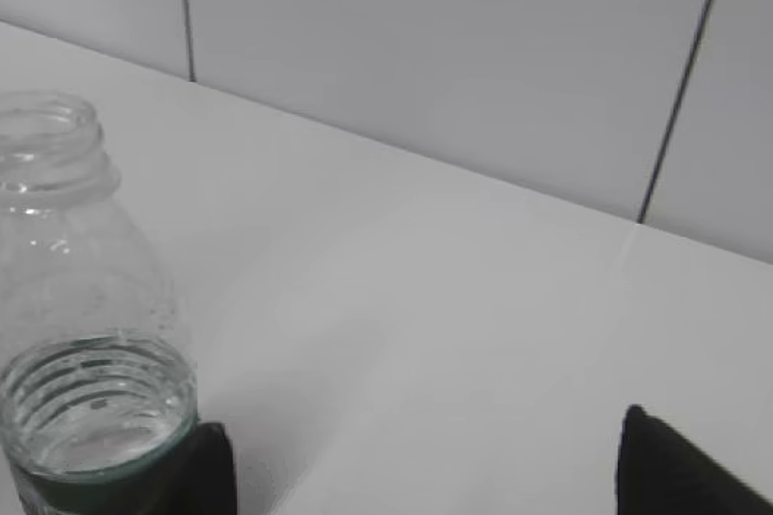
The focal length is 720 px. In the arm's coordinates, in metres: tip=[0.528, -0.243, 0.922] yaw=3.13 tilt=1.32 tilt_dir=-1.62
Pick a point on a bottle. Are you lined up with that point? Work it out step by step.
Bottle: pixel (73, 344)
Spot straight below the gripper: below the image
Error right in the image ≈ -0.090 m
Error up in the image ≈ 0.075 m
Image right, in the arm's axes = (cos(yaw), sin(yaw)) = (cos(3.13), sin(3.13)) = (-1.000, 0.012)
Image up, in the arm's axes = (-sin(yaw), cos(yaw)) = (-0.012, -1.000)
Move = error right * image right + error up * image up = -0.090 * (-1.000, 0.012) + 0.075 * (-0.012, -1.000) = (0.089, -0.076) m
Target = tip + move = (0.528, -0.243) + (0.089, -0.076) = (0.617, -0.319) m
Distance to move = sqrt(0.089^2 + (-0.076)^2) = 0.117 m
Lined up (within 0.02 m)? 0.117 >= 0.02, so no
